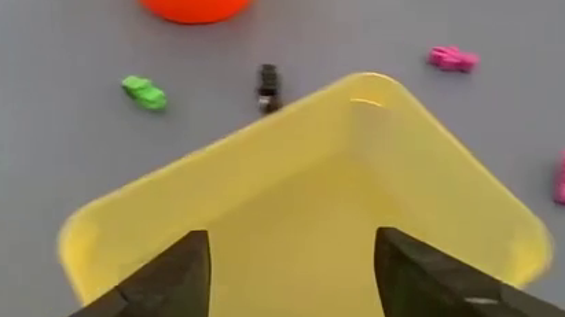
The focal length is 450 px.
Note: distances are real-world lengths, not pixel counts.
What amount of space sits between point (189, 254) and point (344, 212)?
193mm

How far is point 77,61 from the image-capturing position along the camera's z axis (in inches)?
12.48

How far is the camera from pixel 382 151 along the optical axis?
0.271m

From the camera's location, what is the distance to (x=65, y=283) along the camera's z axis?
0.229 metres

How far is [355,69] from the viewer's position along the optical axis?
1.115ft

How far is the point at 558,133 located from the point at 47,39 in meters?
0.376

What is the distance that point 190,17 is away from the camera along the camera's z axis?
338 millimetres

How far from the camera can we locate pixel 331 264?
25.1 centimetres

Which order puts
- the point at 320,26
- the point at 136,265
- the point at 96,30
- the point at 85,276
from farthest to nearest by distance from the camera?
1. the point at 320,26
2. the point at 96,30
3. the point at 136,265
4. the point at 85,276

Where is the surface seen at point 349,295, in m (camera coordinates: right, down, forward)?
(0.036, 0.075, 0.243)

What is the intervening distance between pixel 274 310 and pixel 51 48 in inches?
9.76

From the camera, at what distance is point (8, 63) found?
1.015 feet

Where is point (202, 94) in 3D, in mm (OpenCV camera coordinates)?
(-56, -45, 312)

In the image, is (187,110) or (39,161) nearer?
(39,161)

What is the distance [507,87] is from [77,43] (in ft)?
1.055

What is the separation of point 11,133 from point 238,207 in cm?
15.7

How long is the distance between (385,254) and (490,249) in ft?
0.518

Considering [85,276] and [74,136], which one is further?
[74,136]

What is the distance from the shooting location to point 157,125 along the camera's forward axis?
0.293 m

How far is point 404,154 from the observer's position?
0.842 feet

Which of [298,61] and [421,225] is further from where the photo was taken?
[298,61]

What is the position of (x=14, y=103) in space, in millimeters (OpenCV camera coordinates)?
(-182, -37, 291)

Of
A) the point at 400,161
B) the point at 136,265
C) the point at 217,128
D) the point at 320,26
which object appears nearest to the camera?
the point at 136,265
